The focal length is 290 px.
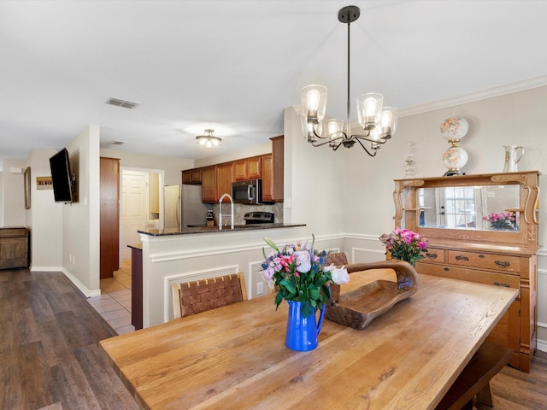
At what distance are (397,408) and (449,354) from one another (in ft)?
1.36

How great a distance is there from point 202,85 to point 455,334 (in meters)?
2.64

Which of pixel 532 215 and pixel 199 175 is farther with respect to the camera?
pixel 199 175

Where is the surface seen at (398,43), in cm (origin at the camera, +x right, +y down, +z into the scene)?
(87, -112, 204)

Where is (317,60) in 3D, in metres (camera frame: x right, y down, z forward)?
(0.34, -1.11, 2.26)

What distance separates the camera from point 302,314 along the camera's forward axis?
1045 millimetres

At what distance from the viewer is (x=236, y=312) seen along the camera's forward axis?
4.75ft

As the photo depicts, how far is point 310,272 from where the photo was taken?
103 centimetres

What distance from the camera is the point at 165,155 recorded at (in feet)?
20.3

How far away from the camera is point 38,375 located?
2.20 m

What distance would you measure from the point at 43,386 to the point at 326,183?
320 centimetres

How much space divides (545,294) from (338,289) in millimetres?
2386

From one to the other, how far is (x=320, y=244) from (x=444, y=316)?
2212 millimetres

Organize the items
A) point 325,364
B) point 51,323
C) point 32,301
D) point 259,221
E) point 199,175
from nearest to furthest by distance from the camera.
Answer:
point 325,364, point 51,323, point 32,301, point 259,221, point 199,175

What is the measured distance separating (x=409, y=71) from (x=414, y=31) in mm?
598

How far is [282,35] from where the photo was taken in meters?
1.93

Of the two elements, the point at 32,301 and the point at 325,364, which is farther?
the point at 32,301

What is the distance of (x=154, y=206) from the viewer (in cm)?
702

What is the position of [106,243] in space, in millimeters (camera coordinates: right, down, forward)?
(-2885, 672, 5094)

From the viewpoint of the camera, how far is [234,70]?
7.97 ft

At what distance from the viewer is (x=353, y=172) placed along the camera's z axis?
385 centimetres

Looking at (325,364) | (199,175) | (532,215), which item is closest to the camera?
(325,364)

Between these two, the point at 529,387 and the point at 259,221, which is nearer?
the point at 529,387
